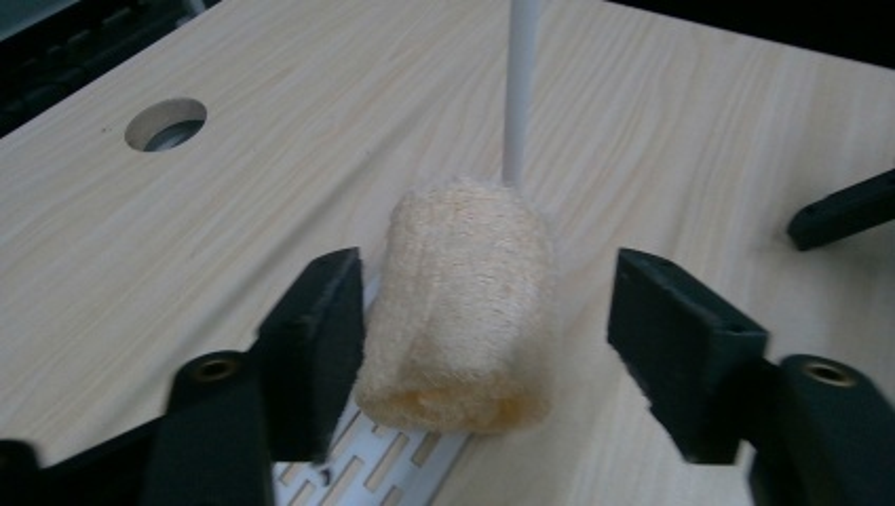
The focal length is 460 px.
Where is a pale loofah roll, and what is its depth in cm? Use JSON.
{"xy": [459, 353], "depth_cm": 12.7}
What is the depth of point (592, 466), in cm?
16.5
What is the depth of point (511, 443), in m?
0.17
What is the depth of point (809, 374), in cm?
6.5
